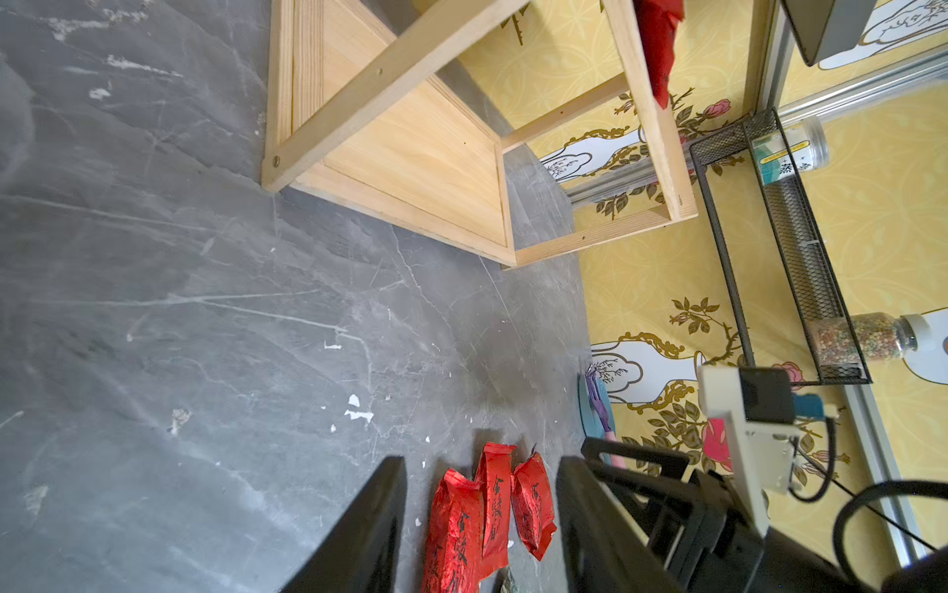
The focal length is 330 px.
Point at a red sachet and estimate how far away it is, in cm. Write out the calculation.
Pixel: (455, 522)
Endpoints: (428, 530), (482, 534)
Apparent size = √((482 − 428)² + (534 − 530)²) = 54 px
Actual size ≈ 4.6 cm
Depth = focal length × actual size ÷ apparent size = 330 × 4.6 ÷ 54 = 28.1 cm
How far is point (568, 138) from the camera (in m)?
0.69
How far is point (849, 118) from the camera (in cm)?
61.3
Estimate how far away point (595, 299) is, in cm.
81.1
